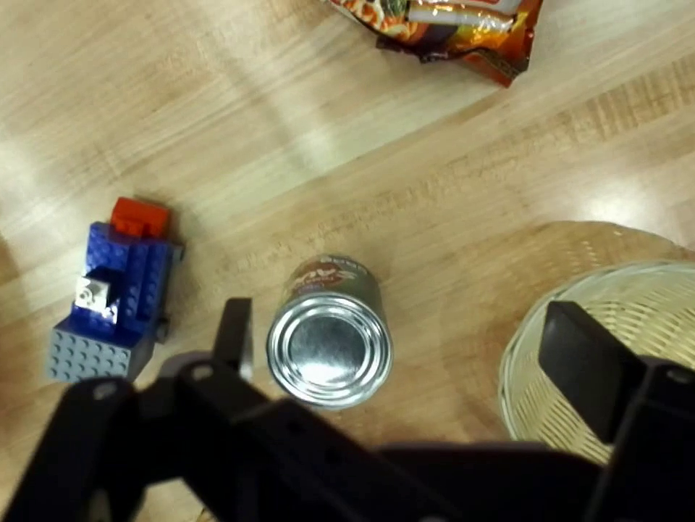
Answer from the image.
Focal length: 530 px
**Could you check if the point at (x=244, y=267) is closer to the camera than 0.67 m?**
yep

**If I'm looking through this camera, how far away is the point at (x=479, y=436)?**
0.38 m

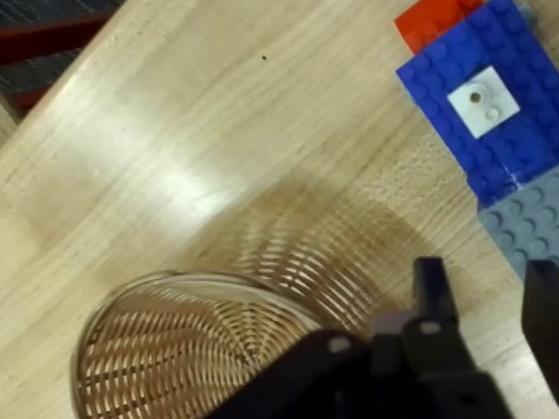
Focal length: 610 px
**Could you check if the point at (x=23, y=147) is closer to the camera than 0.5 m?**
yep

**If I'm looking through this camera, how far away is the point at (x=479, y=235)?**
0.27 m

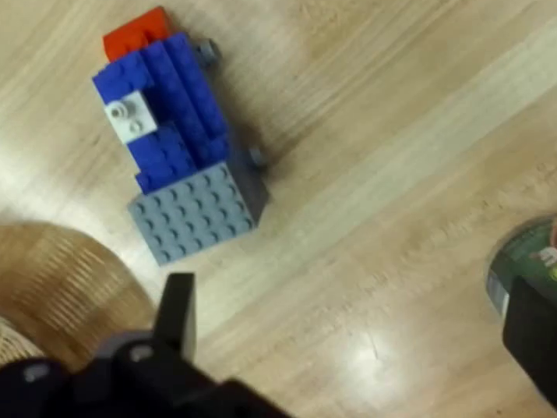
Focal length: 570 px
**Could you check if the point at (x=528, y=201) is closer to the camera than 0.5 m?**
yep

**If I'm looking through this camera, how far away is the point at (x=423, y=134)?**
0.28 m

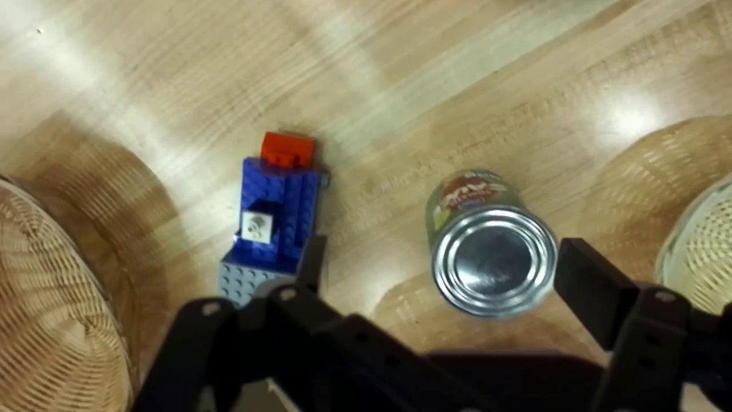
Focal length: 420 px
**Could you check if the point at (x=38, y=228) is closer to the camera than 0.68 m?**
yep

**If I'm looking through this camera, how far away is the point at (x=193, y=214)?**
0.31 m

